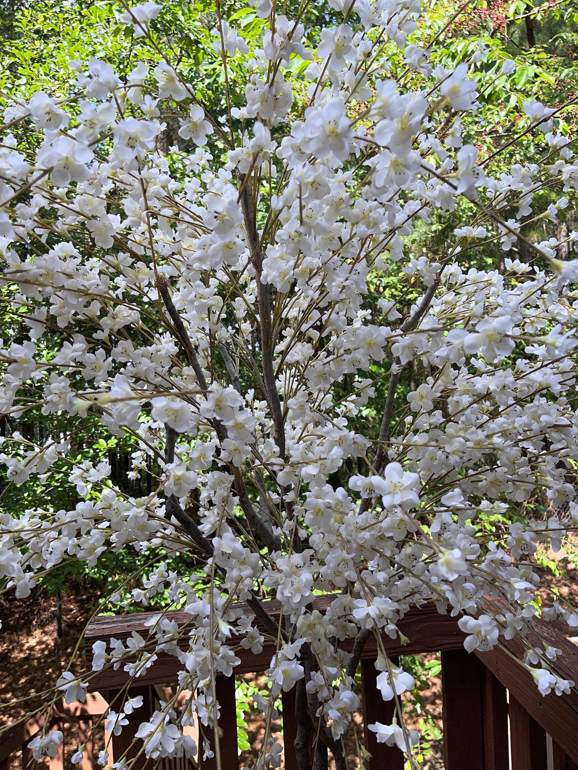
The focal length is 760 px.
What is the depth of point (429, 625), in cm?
131.1
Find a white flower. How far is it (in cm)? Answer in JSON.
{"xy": [328, 130], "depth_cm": 73.3}
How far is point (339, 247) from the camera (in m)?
0.978
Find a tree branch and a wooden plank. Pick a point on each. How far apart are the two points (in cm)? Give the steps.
Tree branch: at (262, 315), depth ≈ 101.7 cm
Wooden plank: at (167, 667), depth ≈ 125.1 cm
Gap across the image ≈ 58.7 cm
Depth gap = 125.1 - 101.7 = 23.4 cm
Straight-line distance = √(gap across the image² + depth gap²) = √(58.7² + 23.4²) = 63.2 cm
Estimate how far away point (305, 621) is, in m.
0.952
